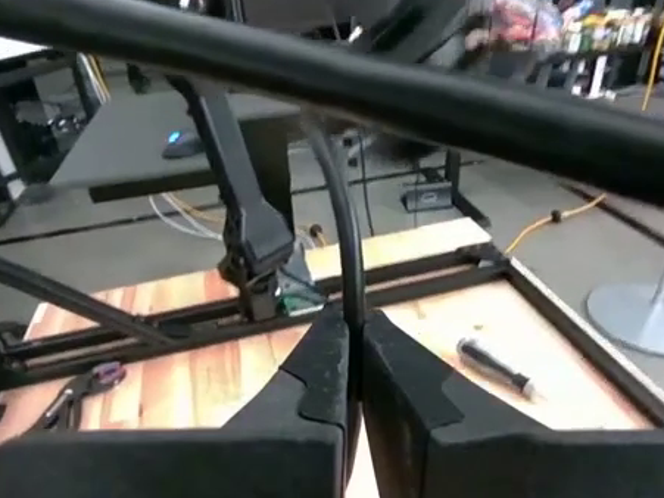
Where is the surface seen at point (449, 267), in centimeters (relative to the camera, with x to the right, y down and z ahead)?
(18.2, 2.9, 75.1)

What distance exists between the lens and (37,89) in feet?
9.73

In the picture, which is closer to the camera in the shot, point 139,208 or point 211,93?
point 211,93

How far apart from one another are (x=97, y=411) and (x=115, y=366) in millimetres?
66

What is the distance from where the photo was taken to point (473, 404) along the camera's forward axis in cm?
6.5

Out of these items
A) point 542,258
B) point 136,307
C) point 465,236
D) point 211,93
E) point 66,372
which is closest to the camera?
point 211,93

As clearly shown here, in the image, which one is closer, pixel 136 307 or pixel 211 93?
pixel 211 93

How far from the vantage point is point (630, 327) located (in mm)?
1680

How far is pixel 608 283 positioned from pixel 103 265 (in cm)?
222.6

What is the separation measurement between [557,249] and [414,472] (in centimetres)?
231.2

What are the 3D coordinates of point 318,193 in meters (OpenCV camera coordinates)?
(-0.080, -0.325, 2.804)

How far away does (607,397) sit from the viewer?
1.758 ft

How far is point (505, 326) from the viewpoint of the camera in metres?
0.64

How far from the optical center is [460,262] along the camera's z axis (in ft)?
2.47

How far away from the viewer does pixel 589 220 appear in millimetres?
2342

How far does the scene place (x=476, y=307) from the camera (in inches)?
26.74

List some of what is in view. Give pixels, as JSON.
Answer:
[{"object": "cord", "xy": [342, 217]}]

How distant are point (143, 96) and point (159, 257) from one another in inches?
46.61
